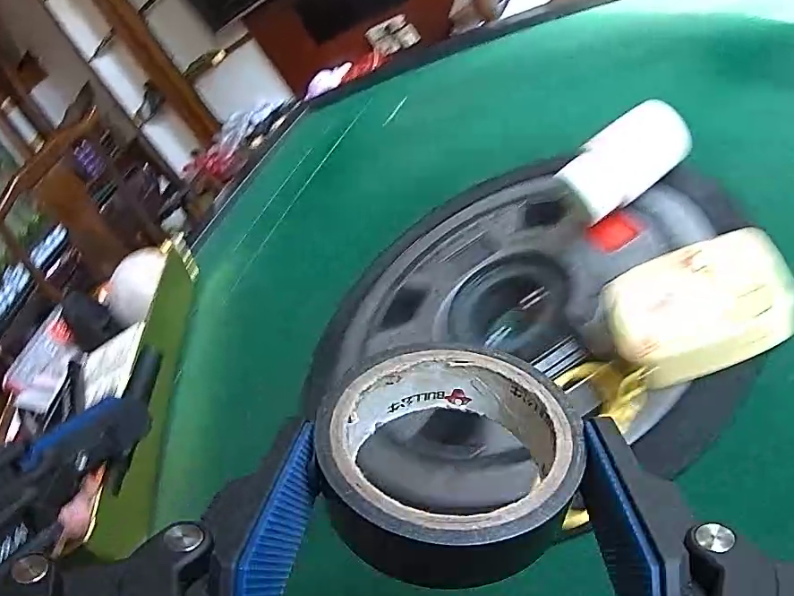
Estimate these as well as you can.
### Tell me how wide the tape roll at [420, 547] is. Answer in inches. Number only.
2.0

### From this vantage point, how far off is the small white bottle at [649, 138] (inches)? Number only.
9.5

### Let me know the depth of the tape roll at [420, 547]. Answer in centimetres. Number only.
9.0

